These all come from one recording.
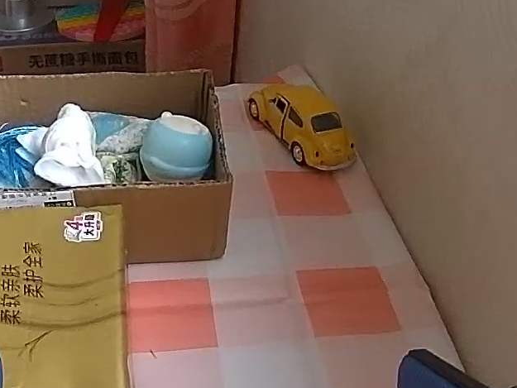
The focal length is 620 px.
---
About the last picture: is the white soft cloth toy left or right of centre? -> left
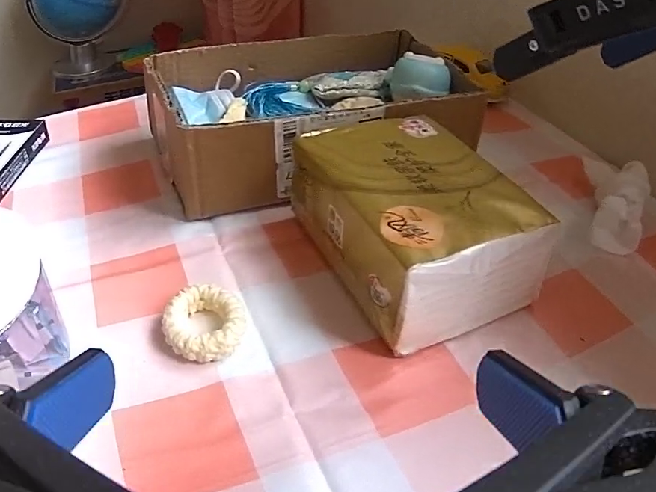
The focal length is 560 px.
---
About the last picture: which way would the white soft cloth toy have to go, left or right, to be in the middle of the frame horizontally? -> left
